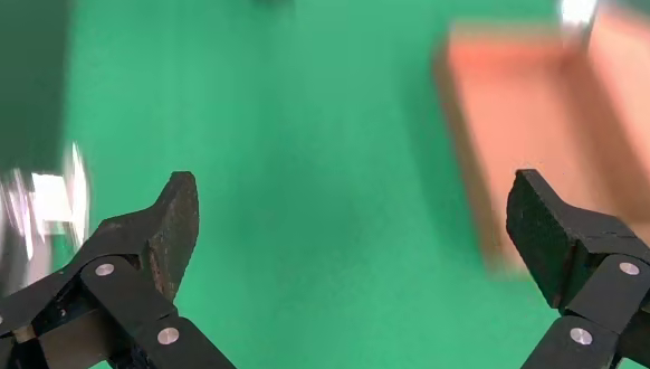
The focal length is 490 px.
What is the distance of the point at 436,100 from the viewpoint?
0.446 meters

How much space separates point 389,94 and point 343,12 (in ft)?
0.300

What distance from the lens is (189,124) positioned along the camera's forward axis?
0.391m

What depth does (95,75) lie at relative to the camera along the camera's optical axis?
15.19 inches

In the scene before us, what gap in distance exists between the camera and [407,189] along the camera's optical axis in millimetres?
415

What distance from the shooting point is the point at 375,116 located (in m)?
0.429

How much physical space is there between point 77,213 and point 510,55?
15.66 inches

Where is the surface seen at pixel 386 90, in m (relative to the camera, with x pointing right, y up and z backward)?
(0.056, 0.086, -0.439)

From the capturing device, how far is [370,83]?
437 millimetres

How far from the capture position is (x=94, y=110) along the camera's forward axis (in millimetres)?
378

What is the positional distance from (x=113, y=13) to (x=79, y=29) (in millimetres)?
30

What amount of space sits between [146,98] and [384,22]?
22.9 centimetres

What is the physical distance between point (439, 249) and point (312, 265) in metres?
0.108

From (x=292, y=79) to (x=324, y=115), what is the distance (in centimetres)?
4.3

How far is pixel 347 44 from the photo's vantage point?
1.458 ft

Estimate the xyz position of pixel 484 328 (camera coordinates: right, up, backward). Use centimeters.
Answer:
(12.8, -11.5, -39.5)

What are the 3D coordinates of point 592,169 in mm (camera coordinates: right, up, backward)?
(252, 14, -457)

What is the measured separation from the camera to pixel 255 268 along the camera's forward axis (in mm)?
370
